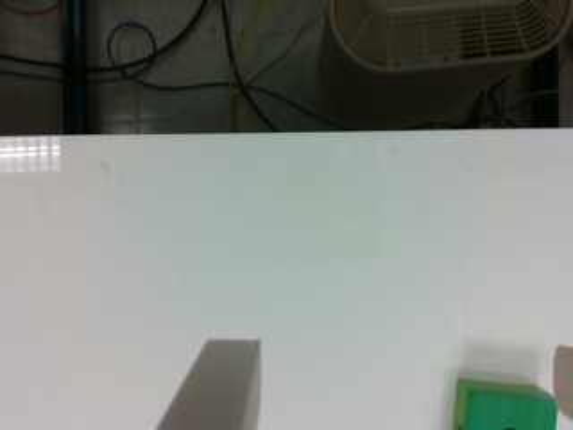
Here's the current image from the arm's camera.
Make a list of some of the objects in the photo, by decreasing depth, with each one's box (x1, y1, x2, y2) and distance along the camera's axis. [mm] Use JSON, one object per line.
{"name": "black cable", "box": [467, 91, 485, 129], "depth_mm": 1248}
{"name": "black cable", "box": [0, 0, 208, 72], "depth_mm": 1245}
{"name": "black cable", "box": [220, 0, 278, 133], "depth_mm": 1232}
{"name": "green wooden block", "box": [453, 380, 559, 430], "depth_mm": 368}

